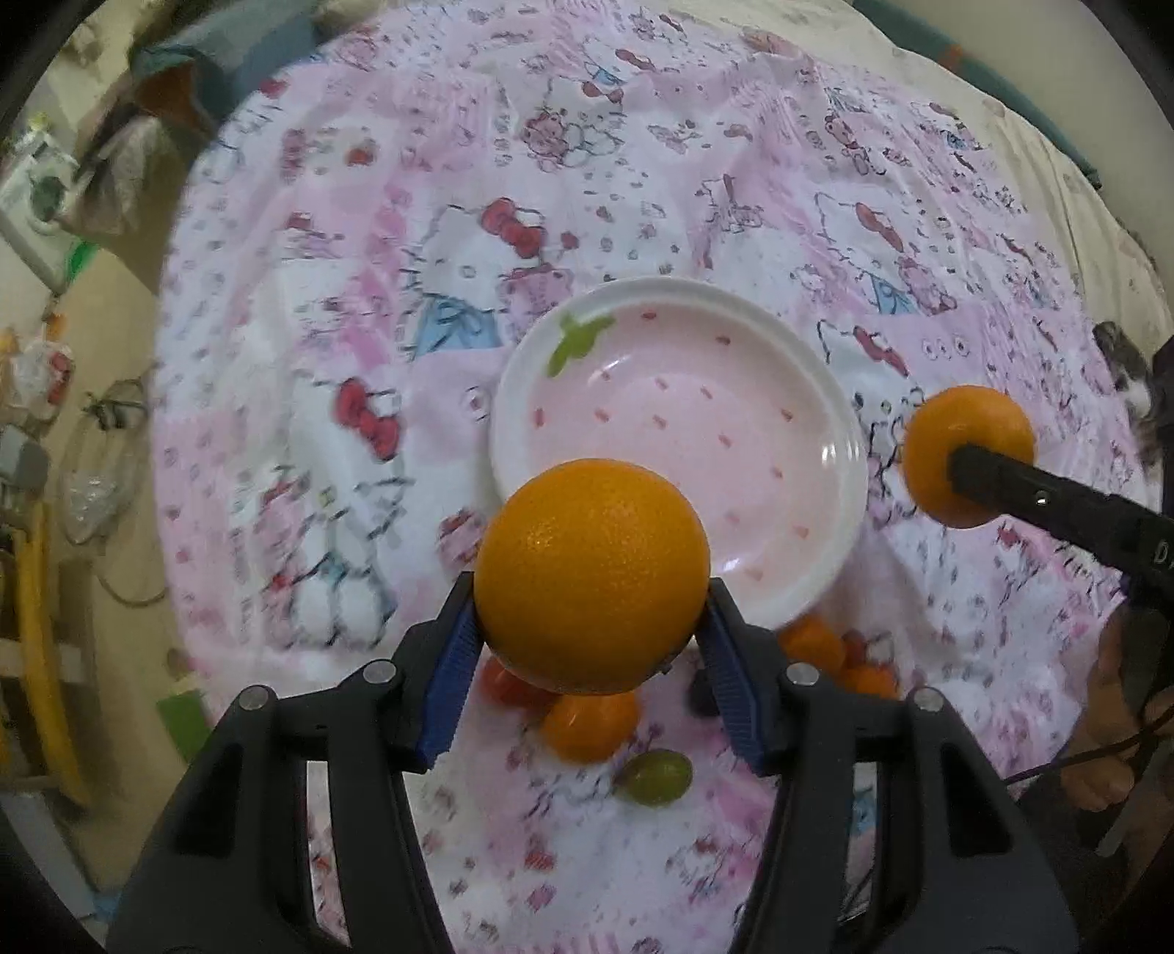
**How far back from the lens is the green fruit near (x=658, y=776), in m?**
0.17 m.

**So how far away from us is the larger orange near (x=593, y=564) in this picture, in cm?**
9 cm.

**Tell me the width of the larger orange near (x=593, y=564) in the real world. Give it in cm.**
5 cm.

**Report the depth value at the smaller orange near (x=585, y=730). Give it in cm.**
16 cm.

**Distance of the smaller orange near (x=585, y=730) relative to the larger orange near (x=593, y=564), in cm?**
11 cm.

